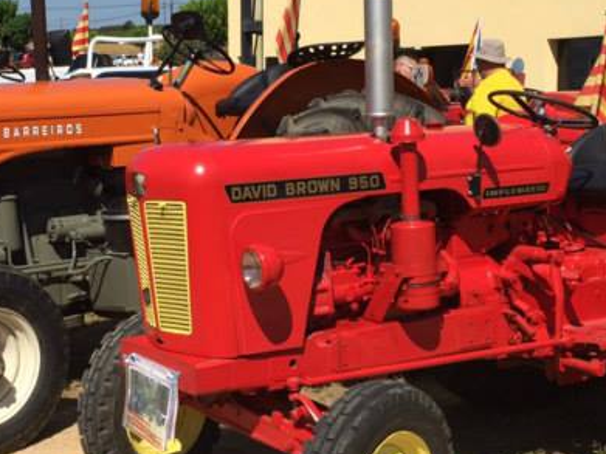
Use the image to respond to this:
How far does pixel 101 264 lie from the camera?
17.3ft

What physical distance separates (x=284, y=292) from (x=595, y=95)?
341cm

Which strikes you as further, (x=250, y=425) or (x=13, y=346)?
(x=13, y=346)

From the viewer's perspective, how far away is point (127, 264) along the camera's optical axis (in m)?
5.24

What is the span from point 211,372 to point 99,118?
7.61ft

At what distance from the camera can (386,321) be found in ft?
12.3

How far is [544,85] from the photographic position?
1577 cm

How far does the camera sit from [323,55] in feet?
18.0

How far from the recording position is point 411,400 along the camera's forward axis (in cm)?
331

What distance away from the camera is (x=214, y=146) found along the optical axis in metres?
3.48

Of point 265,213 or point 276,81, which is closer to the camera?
point 265,213

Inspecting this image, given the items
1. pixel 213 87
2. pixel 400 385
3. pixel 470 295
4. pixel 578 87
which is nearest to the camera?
pixel 400 385

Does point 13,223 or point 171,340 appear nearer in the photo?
point 171,340

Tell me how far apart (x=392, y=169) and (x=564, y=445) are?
1.67 metres

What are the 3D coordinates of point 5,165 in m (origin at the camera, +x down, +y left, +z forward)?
(-0.28, 1.36, 5.30)

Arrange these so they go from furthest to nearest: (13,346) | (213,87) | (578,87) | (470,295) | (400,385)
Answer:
(578,87)
(213,87)
(13,346)
(470,295)
(400,385)

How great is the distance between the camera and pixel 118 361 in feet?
12.9

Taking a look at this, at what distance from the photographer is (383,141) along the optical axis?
361 cm

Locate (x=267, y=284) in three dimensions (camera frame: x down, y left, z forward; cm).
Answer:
(16, 10, 335)

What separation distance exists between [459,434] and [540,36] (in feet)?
37.3

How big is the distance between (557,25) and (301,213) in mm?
12450

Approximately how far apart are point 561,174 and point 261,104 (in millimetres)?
1608

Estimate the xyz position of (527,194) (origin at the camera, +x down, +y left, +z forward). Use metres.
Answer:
(-0.11, -0.75, 4.01)
